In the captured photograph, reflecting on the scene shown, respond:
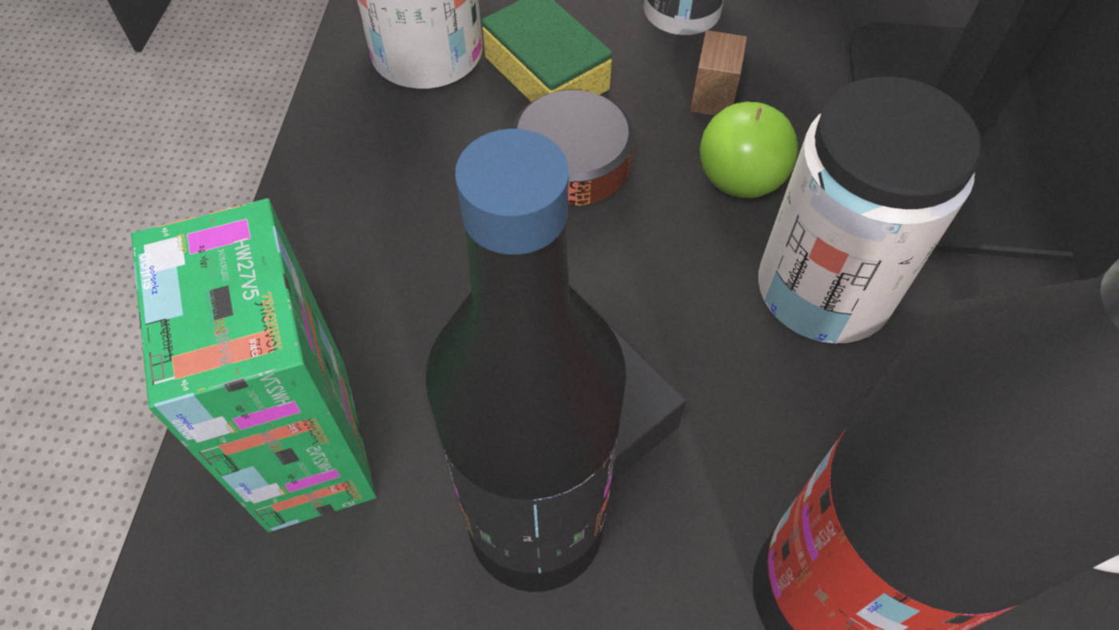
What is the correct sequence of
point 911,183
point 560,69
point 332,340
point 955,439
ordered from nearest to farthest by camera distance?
1. point 955,439
2. point 911,183
3. point 332,340
4. point 560,69

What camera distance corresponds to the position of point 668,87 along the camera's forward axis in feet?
2.170

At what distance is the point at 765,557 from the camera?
0.442m

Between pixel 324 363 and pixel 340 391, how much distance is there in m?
0.038

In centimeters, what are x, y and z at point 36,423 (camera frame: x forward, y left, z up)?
(142.6, 87.3, -18.1)

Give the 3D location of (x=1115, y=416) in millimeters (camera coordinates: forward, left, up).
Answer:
(218, -142, -26)

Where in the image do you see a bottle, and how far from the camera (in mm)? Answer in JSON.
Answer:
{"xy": [525, 373], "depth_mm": 280}

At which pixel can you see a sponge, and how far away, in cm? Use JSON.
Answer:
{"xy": [545, 49], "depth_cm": 62.9}

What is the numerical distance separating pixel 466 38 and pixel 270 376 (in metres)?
0.370

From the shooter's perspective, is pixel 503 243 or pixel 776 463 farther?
pixel 776 463

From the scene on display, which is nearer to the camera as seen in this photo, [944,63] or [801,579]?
[801,579]

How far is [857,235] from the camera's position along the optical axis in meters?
0.448

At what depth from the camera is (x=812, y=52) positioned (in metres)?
0.682

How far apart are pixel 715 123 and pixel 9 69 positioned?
1870 mm

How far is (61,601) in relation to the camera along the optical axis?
1.277 m

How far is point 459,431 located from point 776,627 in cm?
22.9

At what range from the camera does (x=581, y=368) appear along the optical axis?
0.953 ft

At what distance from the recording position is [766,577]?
1.427ft

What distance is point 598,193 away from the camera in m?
0.590
